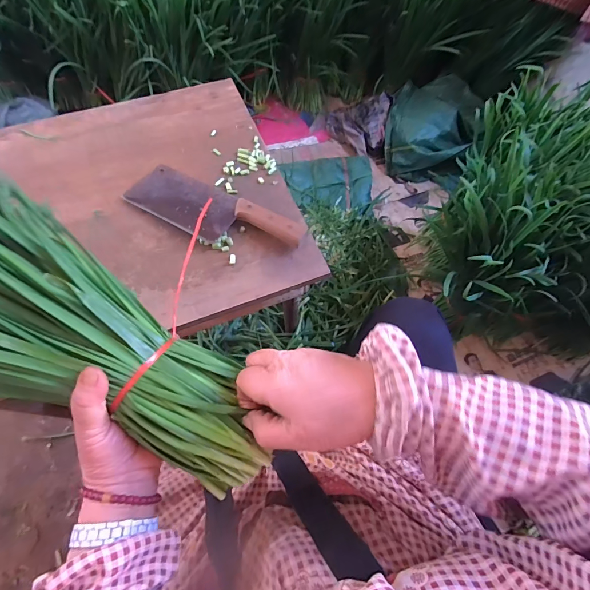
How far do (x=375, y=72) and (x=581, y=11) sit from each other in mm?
517

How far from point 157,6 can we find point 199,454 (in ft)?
3.274

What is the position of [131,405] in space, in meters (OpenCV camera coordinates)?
(-0.127, 0.085, 0.261)

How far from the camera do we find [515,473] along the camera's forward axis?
0.212 metres

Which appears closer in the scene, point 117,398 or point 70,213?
point 117,398

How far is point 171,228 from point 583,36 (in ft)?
3.797

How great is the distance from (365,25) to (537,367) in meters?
1.087

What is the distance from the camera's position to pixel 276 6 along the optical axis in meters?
0.924

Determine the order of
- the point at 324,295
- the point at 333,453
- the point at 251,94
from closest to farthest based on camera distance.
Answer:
the point at 333,453, the point at 324,295, the point at 251,94

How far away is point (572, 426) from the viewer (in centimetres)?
21.4

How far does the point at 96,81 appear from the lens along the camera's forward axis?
0.980 metres

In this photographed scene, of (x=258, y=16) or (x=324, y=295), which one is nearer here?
(x=324, y=295)

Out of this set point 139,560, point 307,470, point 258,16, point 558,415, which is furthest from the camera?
point 258,16

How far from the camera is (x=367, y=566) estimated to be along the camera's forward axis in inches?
9.70

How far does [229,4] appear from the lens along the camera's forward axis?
2.900 ft

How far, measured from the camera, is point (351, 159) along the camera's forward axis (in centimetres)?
103.6

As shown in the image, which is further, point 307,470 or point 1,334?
point 307,470

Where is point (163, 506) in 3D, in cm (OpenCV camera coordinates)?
(-15.6, 25.1, 40.0)

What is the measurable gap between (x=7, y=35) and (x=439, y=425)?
138.4cm

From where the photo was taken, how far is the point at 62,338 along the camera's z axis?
25.4cm

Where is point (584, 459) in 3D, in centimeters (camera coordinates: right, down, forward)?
(16.9, 9.7, 19.7)

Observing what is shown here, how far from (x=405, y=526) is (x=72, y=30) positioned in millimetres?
1257

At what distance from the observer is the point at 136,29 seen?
823 millimetres
